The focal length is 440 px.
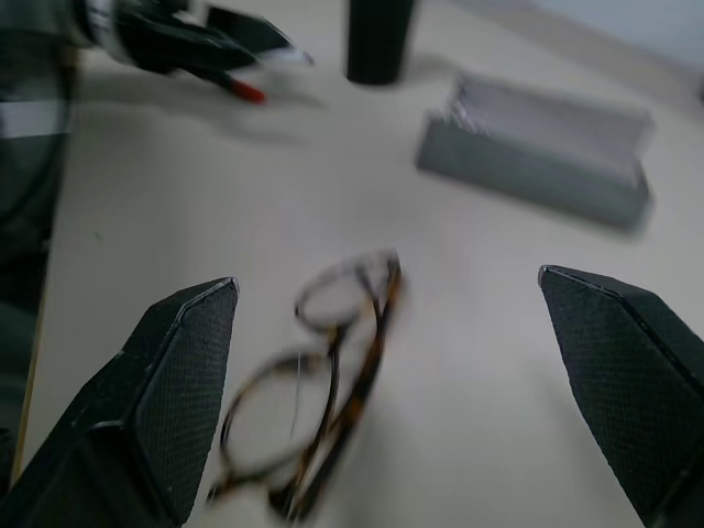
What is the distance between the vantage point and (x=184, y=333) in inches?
2.81

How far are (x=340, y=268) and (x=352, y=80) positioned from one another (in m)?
0.27

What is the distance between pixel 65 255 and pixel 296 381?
143mm

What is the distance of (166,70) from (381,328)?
266 mm

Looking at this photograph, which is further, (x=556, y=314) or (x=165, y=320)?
(x=556, y=314)

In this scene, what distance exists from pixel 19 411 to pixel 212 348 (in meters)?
0.14

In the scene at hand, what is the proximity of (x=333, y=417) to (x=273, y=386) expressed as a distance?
2.8 centimetres

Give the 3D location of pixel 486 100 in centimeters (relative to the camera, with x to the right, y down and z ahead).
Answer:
(11.6, -13.7, 36.0)

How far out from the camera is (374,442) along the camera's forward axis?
16.3 centimetres

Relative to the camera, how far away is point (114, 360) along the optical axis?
65mm

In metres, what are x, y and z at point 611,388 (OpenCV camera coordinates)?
(0.046, 0.021, 0.075)

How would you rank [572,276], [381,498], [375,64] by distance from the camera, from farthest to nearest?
1. [375,64]
2. [381,498]
3. [572,276]

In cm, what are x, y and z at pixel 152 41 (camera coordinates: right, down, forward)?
(-13.9, -16.1, 31.0)

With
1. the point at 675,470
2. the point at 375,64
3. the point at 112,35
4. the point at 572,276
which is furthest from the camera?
the point at 375,64

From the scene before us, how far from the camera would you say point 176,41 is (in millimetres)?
309

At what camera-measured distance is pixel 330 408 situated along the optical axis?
171 millimetres

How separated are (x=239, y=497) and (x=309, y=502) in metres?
0.02

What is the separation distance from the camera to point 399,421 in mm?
170

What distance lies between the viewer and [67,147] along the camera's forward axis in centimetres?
29.5

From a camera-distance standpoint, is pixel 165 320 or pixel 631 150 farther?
pixel 631 150

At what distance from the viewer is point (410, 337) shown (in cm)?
19.9

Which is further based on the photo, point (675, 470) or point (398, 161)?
point (398, 161)

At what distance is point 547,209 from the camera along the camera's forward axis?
0.29 metres
